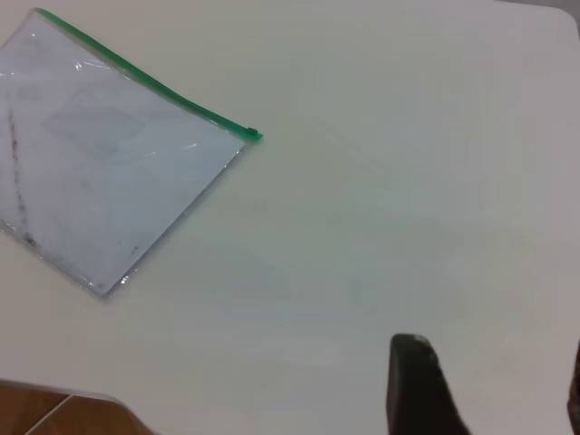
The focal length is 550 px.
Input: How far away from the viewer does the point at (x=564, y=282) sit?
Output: It's roughly 0.517 metres from the lens.
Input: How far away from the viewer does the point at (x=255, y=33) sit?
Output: It's roughly 0.683 metres from the lens.
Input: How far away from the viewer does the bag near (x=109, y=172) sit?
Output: It's roughly 0.574 metres from the lens.
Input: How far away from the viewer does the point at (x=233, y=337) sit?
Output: It's roughly 0.486 metres from the lens.
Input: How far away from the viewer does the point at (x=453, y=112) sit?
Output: It's roughly 0.621 metres from the lens.
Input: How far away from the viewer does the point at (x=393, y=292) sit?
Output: It's roughly 0.509 metres from the lens.
